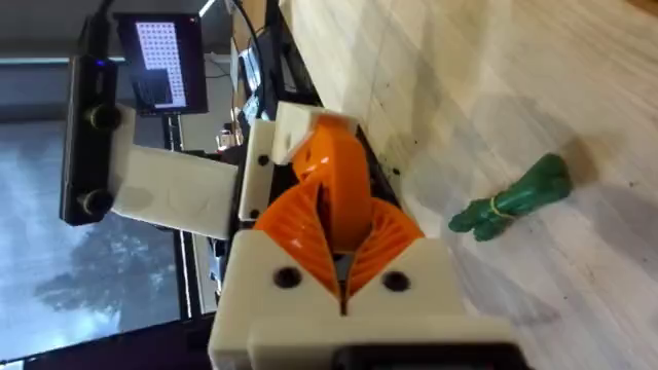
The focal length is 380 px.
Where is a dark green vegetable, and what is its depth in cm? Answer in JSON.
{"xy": [545, 186], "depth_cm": 23.6}
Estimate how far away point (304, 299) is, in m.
0.128
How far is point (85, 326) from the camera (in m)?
1.990
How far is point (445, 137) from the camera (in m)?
0.345
